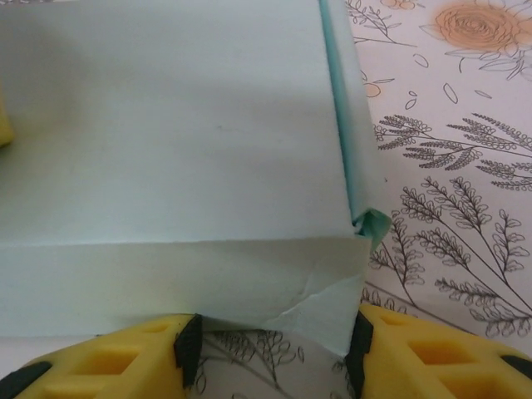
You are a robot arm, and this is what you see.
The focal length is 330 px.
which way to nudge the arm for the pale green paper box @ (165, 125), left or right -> Left for the pale green paper box @ (165, 125).
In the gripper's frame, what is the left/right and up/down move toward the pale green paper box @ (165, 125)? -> Go 2.7 centimetres left and 5.4 centimetres up.
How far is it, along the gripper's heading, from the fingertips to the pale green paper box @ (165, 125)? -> About 1.4 centimetres, forward only.
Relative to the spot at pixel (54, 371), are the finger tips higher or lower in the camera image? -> In the camera image, the finger tips appear higher than the spot at pixel (54, 371).
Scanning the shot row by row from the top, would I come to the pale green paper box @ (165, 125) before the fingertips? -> Yes.
